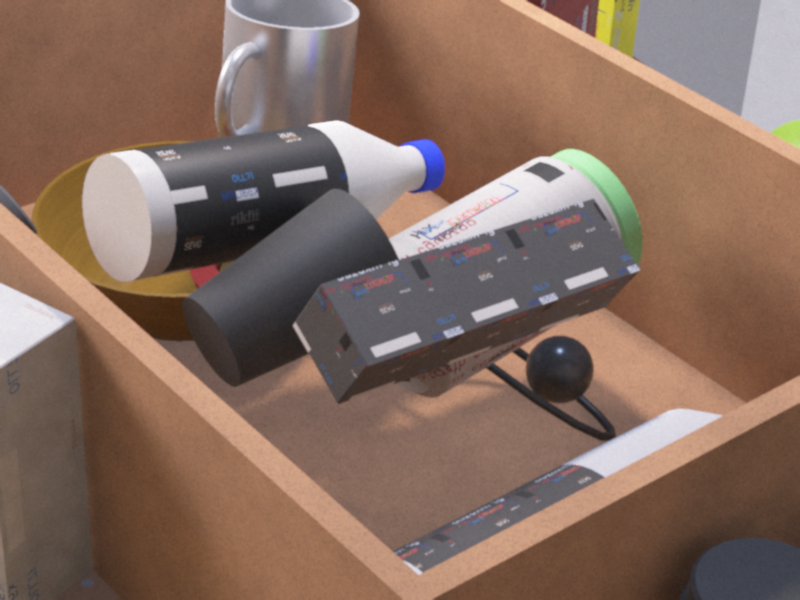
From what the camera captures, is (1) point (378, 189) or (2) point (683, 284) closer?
(1) point (378, 189)

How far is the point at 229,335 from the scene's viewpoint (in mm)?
893

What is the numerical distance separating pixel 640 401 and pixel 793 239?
14.1 cm

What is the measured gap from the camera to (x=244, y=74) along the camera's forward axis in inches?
44.28

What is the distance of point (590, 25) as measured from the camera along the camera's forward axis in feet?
4.419

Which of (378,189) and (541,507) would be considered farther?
(378,189)

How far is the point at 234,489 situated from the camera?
2.552 feet

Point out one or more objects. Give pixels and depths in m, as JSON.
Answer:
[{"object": "cup", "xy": [281, 286], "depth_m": 0.903}, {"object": "bottle", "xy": [237, 192], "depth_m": 0.940}]

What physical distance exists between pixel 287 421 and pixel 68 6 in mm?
327

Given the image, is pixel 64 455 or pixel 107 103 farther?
pixel 107 103

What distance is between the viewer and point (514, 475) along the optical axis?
1.017 m

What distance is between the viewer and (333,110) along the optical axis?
1.141 meters

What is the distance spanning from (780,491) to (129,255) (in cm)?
34.6

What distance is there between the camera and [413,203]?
1.254 metres

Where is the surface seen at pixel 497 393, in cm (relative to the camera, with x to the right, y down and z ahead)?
(5.8, 5.6, 107.9)

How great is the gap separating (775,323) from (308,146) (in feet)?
0.949

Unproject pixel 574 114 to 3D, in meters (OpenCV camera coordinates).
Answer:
(0.108, -0.115, 1.120)

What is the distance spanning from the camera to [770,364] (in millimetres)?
1055
